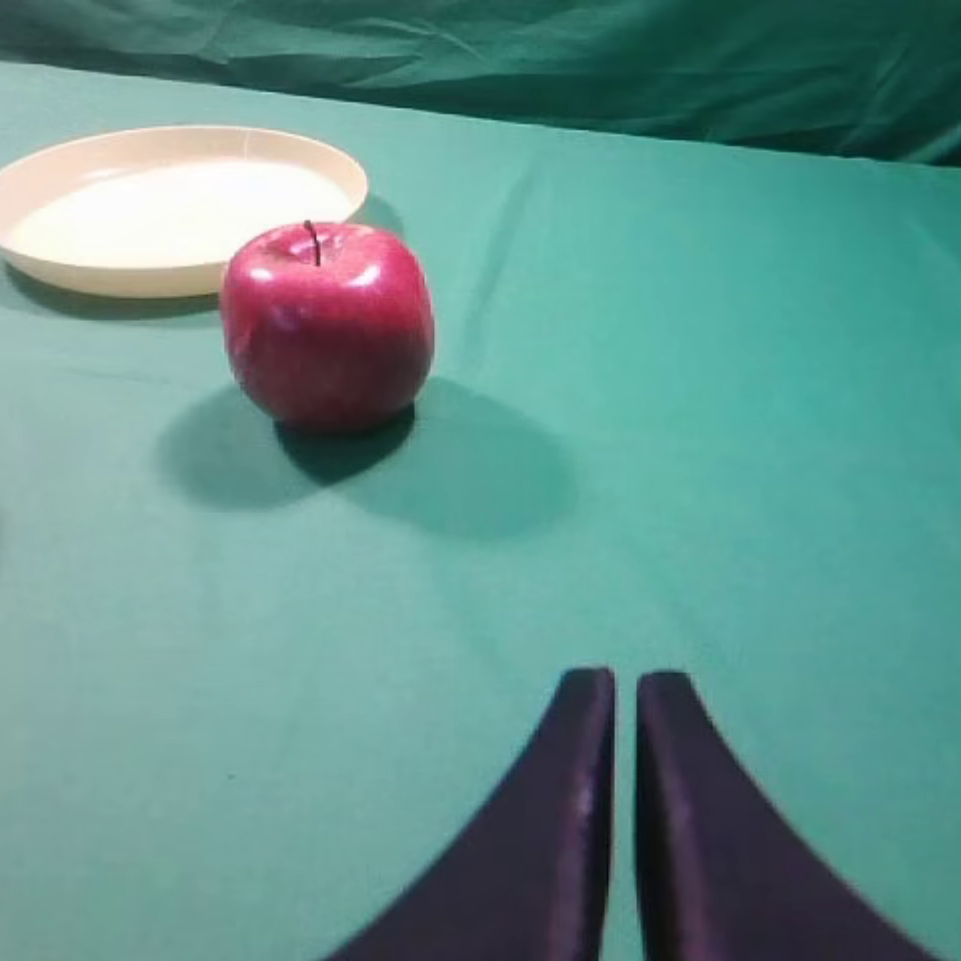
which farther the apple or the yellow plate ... yellow plate
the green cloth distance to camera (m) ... 0.372
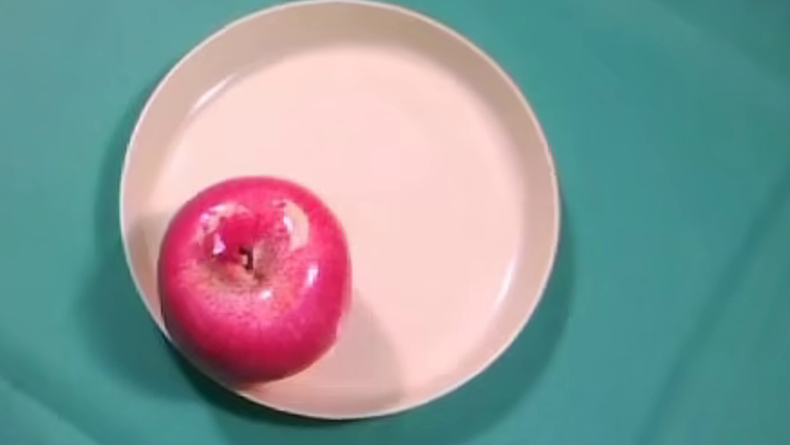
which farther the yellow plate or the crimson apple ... yellow plate
